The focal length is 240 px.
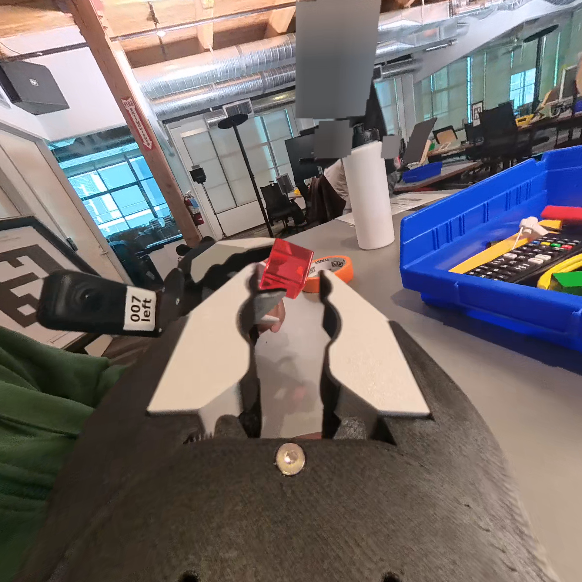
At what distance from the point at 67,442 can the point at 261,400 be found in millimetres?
157

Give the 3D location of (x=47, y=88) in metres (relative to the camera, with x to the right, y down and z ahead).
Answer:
(-2.963, -2.464, 2.974)

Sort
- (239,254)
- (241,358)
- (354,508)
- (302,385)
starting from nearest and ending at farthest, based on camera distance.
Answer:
(354,508) < (241,358) < (239,254) < (302,385)

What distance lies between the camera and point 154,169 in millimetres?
2582

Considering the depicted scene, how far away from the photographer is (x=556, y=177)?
0.336 metres

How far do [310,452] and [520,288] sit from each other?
0.220 metres

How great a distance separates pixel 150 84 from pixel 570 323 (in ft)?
16.935

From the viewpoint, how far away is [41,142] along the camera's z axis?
3.071 m

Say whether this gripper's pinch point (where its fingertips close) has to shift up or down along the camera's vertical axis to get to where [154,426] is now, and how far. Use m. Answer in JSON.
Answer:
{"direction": "down", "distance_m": 0.048}

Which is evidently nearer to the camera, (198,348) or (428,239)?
(198,348)

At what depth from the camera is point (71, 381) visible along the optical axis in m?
0.301

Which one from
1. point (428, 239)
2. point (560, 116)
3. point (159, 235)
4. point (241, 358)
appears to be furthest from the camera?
point (159, 235)

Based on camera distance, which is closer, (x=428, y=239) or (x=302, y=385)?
(x=302, y=385)

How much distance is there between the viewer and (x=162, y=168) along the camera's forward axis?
259.3cm

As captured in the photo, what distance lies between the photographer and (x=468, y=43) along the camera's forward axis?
16.300 feet

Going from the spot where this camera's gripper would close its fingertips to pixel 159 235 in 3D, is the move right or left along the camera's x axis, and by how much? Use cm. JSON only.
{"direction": "left", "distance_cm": 231.5}

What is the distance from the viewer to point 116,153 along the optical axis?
4.202 m

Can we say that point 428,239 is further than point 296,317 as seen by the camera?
No

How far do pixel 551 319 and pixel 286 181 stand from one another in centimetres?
440.8

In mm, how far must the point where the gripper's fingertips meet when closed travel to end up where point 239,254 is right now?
39

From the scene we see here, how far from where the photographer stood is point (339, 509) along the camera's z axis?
0.044 m

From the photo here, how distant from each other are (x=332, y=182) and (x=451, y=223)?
80.46 inches

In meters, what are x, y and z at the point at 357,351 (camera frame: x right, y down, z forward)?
(0.022, 0.020, 0.081)

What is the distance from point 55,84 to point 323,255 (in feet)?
15.261

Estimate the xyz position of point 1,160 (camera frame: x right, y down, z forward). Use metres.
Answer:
(-2.652, -1.192, 2.235)

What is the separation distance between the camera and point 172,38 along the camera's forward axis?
11.969 feet

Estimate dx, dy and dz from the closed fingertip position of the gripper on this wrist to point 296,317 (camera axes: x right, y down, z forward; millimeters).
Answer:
(9, 52, 196)
